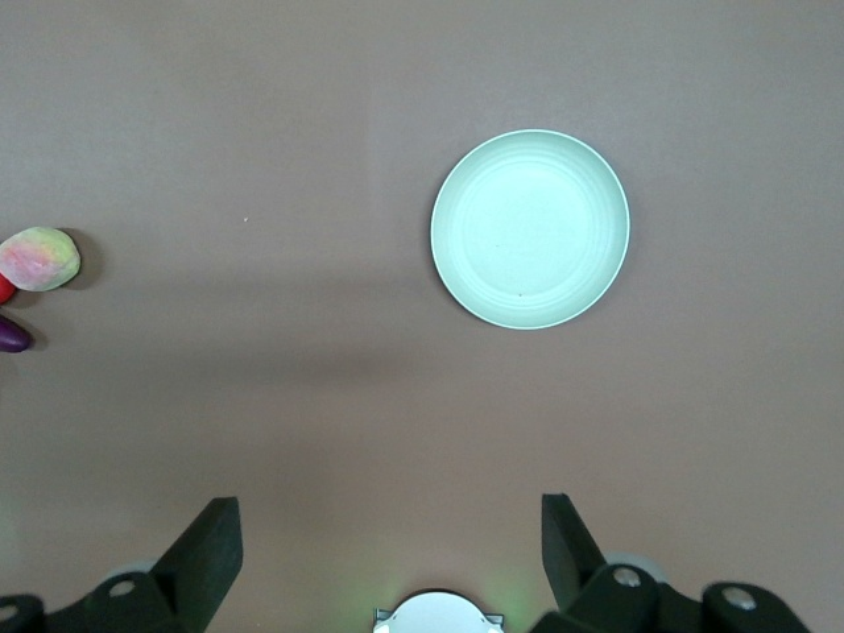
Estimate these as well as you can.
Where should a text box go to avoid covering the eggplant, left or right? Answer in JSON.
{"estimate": "right"}
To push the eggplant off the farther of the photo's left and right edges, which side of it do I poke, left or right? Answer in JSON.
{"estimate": "left"}
